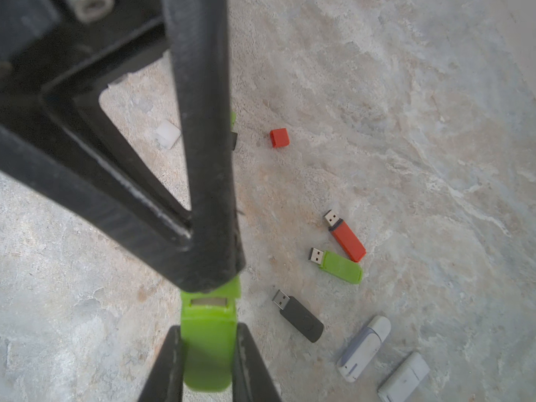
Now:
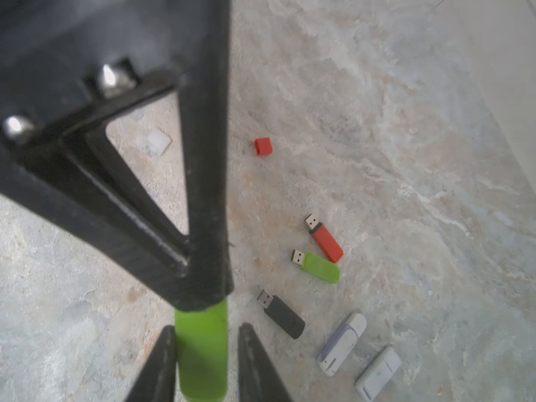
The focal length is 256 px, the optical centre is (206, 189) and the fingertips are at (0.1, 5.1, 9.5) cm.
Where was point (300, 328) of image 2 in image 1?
[318, 330]
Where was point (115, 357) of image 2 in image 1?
[124, 357]
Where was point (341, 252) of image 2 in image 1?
[364, 251]
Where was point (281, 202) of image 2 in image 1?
[298, 197]
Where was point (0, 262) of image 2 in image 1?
[9, 258]
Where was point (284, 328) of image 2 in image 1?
[302, 331]
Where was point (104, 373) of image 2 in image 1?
[114, 373]
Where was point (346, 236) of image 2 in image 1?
[369, 233]
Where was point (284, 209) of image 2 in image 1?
[301, 204]
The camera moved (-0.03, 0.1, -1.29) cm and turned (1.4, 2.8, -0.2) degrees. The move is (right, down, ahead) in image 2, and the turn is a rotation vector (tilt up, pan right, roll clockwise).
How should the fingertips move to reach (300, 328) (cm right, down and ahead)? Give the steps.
Same point in image 1: (318, 330)
Lens distortion: small
Corrected for the turn = (318, 330) rotated by (-1.4, -2.8, 0.2) degrees = (304, 336)
Shift in y = 336 - 328 = 8 px, too small to triangulate
Estimated depth ≈ 25.2 cm
Right of the camera ≈ 9.2 cm
Down from the camera ≈ 12.7 cm
Offset = (right, down, depth) - fingertips = (9.2, 12.7, 25.2) - (0.1, 5.1, 9.5) = (9.1, 7.6, 15.7) cm
Between the fingers? no
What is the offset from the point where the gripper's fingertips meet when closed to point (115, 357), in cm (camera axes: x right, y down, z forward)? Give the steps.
Same point in image 1: (124, 357)
Lens distortion: small
Corrected for the turn = (124, 357) rotated by (-1.4, -2.8, 0.2) degrees = (108, 369)
Shift in y = 369 - 357 = 12 px
Pixels from centre = 369 - 189 = 180 px
Depth = (focal length * move down - pixels from centre * move ahead) / shift = (256 * 0.1 - 180 * (-1.29)) / 12 = (25.6 - (-232.2)) / 12 = 257.8 / 12 = 21.5 cm
Right of the camera ≈ -7.6 cm
Down from the camera ≈ 13.1 cm
Offset = (right, down, depth) - fingertips = (-7.6, 13.1, 21.5) - (0.1, 5.1, 9.5) = (-7.7, 8.0, 12.0) cm
Between the fingers? no
